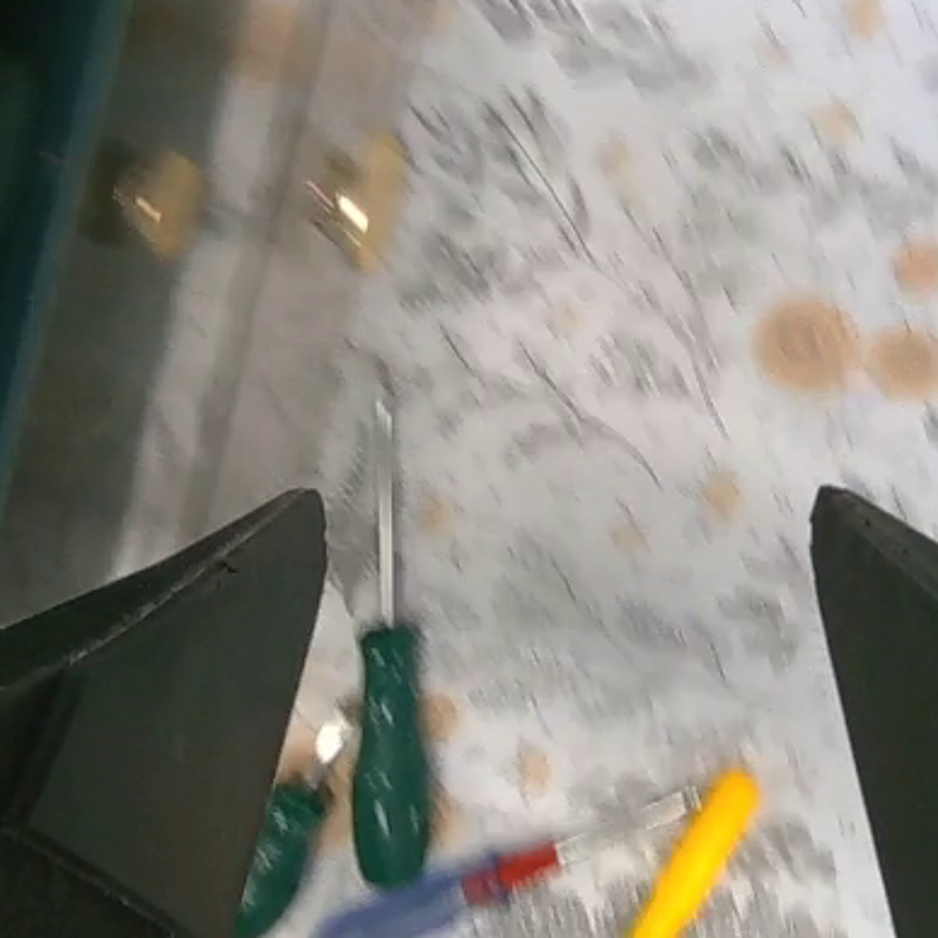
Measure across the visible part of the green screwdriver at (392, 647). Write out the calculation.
True size ≈ 18.5 cm
Opposite edges: (392, 397), (392, 886)
Size in the image = 886 − 397 = 489 px
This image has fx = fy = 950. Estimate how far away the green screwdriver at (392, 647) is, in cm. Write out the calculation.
Distance = focal length × true size / size in the image = 950 × 18.5 / 489 = 35.9 cm
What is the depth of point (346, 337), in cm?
39.2
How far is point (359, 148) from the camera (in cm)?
39.6
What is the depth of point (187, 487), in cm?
39.4
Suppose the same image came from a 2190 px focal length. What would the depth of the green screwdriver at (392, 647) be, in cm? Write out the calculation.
Distance = focal length × true size / size in the image = 2190 × 18.5 / 489 = 82.9 cm
